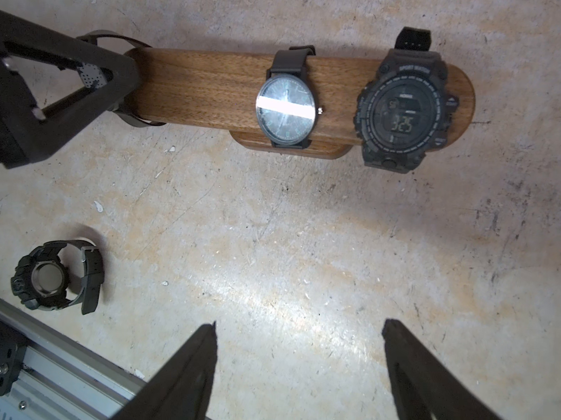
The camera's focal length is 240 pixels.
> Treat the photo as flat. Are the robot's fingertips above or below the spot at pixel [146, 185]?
below
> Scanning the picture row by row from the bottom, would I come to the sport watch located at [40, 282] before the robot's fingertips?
no
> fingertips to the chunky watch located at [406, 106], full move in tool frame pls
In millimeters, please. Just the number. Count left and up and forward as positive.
(-59, 76, 78)
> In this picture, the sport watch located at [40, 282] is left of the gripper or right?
left
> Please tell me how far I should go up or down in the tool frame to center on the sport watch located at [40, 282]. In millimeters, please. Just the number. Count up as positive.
-95
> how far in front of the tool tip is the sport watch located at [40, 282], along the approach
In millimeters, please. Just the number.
131
